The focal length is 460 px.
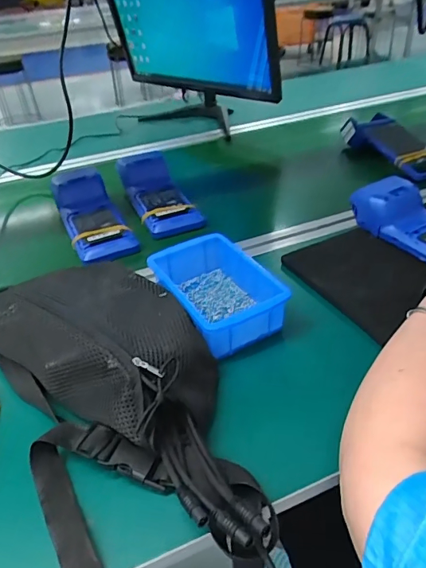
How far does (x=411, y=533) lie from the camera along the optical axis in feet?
0.775

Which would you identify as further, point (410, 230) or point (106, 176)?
point (106, 176)

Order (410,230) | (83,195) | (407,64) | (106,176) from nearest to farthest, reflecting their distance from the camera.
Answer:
(410,230) → (83,195) → (106,176) → (407,64)

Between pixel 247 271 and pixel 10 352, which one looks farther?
pixel 247 271

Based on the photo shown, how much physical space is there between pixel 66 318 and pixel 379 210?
1.315ft

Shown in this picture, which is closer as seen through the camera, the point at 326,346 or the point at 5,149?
the point at 326,346

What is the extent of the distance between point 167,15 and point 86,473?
2.873 ft

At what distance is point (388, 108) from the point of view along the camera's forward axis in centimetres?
111.9

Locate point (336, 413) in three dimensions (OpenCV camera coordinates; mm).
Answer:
(109, 115, 402)

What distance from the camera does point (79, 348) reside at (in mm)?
383

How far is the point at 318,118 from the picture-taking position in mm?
1016

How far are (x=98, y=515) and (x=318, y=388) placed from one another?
21.5 cm

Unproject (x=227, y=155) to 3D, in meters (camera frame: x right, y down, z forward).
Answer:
(0.029, -0.261, 0.926)

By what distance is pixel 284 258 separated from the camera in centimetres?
56.9

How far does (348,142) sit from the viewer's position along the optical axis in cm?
86.1

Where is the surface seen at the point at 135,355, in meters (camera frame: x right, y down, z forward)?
(-0.063, 0.059, 0.370)

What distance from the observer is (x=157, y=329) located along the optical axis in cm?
40.9

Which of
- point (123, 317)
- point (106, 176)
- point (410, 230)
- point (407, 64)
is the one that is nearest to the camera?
point (123, 317)

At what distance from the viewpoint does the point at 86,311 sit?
406mm

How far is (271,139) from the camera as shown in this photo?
3.190 feet

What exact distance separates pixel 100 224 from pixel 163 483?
400mm

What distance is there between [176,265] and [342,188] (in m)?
0.481

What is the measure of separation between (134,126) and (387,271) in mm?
687
